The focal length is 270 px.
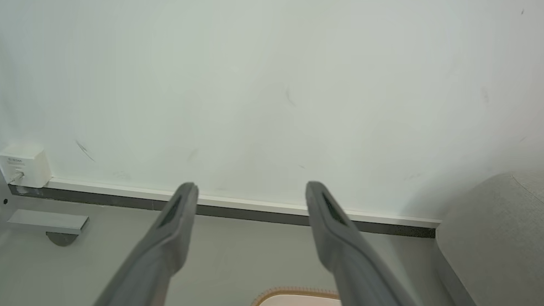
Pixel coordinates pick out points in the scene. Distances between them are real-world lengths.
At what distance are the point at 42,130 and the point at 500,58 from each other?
1.030 m

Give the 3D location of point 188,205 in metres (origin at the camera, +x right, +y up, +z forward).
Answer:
(-0.030, -0.019, 0.094)

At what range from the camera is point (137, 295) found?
0.192 ft

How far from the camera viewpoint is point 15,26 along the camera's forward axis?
48.2 centimetres

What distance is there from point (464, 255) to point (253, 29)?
64.6 cm

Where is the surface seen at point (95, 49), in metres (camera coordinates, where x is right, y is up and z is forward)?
(-0.356, 0.211, 0.520)

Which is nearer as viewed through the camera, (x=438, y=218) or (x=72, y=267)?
(x=72, y=267)

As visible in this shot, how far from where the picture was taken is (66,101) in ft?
1.853

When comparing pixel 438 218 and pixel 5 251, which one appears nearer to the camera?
pixel 5 251

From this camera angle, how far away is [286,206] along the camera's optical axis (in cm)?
75.1

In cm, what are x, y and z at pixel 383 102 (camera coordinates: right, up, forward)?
(24.4, 11.0, 62.3)

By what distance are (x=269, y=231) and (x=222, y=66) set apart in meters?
0.456

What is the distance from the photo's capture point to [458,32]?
1.838 ft

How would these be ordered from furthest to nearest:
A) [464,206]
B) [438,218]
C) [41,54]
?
[438,218] → [464,206] → [41,54]

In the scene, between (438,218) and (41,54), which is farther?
(438,218)

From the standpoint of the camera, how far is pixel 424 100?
628 mm

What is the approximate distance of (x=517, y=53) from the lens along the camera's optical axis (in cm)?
58.8

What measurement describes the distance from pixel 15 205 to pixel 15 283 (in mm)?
173

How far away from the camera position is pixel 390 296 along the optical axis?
6.3 cm

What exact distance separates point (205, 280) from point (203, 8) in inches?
22.36

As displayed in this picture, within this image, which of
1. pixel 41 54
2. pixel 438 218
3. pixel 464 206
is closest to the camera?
pixel 41 54

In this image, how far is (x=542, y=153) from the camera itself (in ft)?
2.368

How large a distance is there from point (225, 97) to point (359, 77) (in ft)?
0.935
